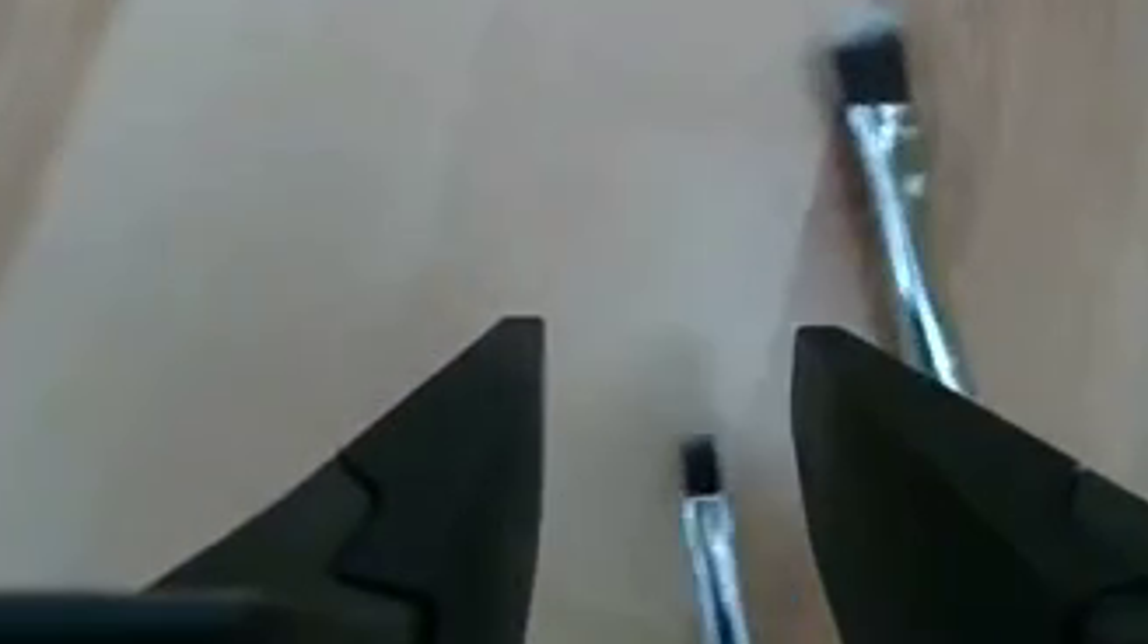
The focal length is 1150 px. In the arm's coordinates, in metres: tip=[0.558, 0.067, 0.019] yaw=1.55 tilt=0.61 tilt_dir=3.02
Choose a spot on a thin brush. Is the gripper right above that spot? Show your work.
Thin brush: at (712, 533)
Going straight down, the gripper lands at: (639, 383)
Offset right in the picture ~ 0.007 m
Offset up in the picture ~ -0.017 m
Picture right, in the arm's axes = (cos(yaw), sin(yaw)) = (cos(1.55), sin(1.55)) = (0.021, 1.000)
Picture up, in the arm's axes = (-sin(yaw), cos(yaw)) = (-1.000, 0.021)
Move = offset right * picture right + offset up * picture up = 0.007 * (0.021, 1.000) + (-0.017) * (-1.000, 0.021) = (0.017, 0.007) m
Goal = tip + move = (0.558, 0.067) + (0.017, 0.007) = (0.575, 0.074) m
Distance to move = sqrt(0.017**2 + 0.007**2) = 0.018 m
Lined up (within 0.02 m)? 0.018 < 0.02, so yes
